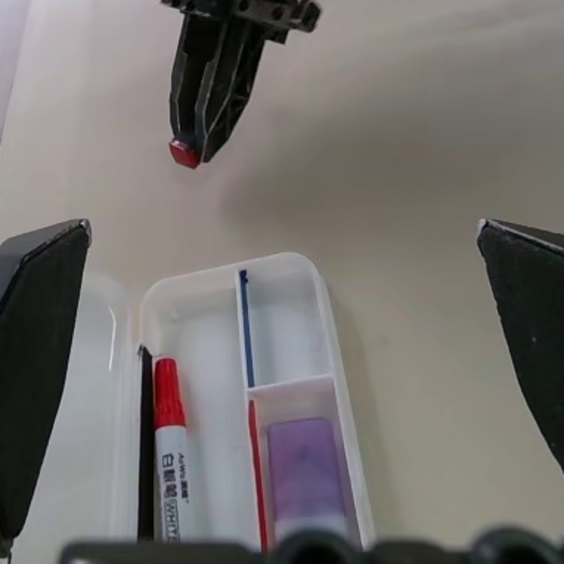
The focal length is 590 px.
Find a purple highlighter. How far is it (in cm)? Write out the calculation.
Pixel: (301, 446)
Edges: (272, 485), (340, 477)
Apparent size = √((340 − 272)² + (485 − 477)²) = 68 px
Actual size ≈ 2.5 cm
Depth = focal length × actual size ÷ apparent size = 590 × 2.5 ÷ 68 = 21.7 cm
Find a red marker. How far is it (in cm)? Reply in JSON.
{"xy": [176, 516], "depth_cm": 22.0}
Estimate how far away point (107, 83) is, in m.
0.413
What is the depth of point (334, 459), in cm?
21.4
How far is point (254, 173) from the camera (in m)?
0.320
